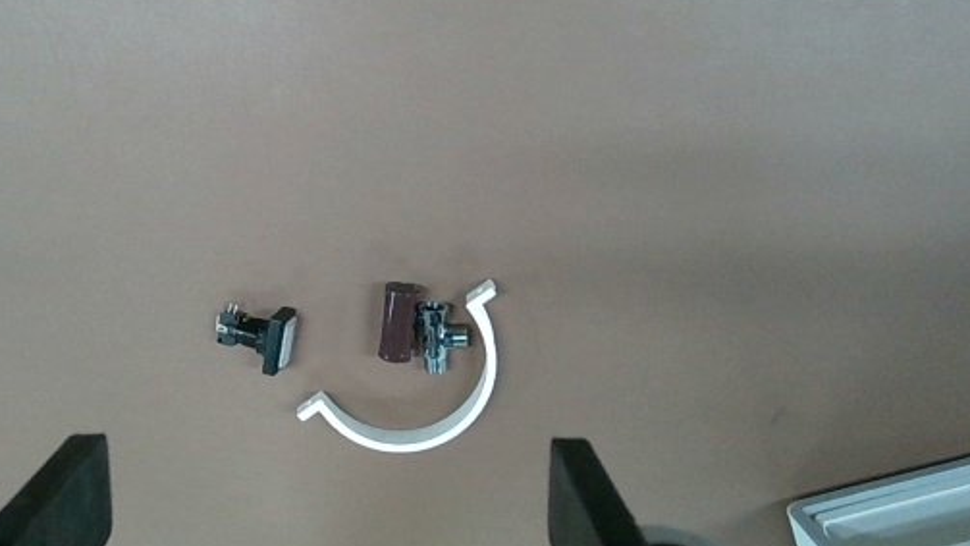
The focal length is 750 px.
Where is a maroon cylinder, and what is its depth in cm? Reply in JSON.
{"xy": [402, 296], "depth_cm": 60.3}
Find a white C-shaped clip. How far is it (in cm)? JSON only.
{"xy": [377, 438], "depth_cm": 63.7}
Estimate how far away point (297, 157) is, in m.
0.609
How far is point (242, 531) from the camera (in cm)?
67.6
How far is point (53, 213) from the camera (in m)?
0.629
